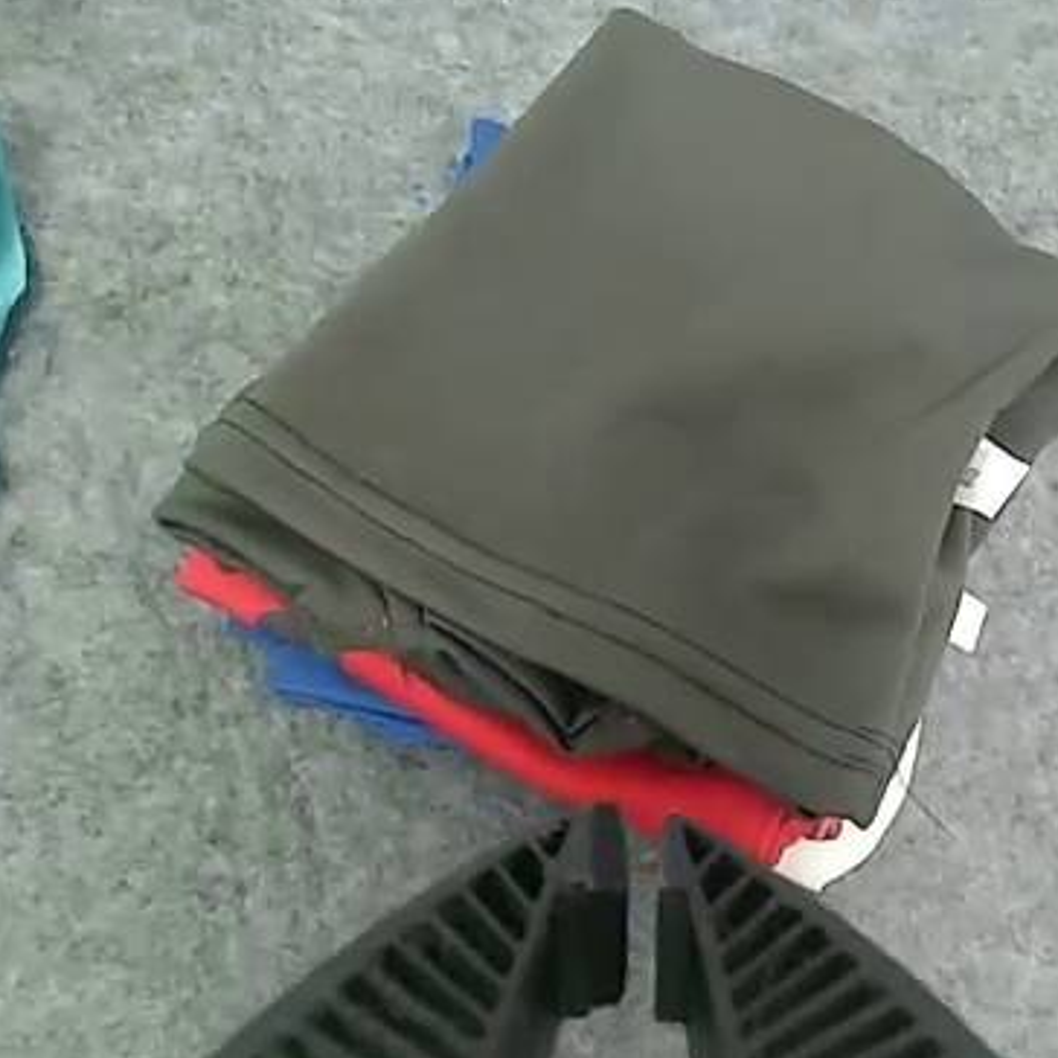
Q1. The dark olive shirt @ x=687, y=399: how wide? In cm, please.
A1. 14 cm

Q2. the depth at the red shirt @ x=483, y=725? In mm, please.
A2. 283 mm

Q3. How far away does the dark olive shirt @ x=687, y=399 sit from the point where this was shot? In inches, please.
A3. 11 in

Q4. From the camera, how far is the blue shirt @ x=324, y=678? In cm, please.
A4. 30 cm

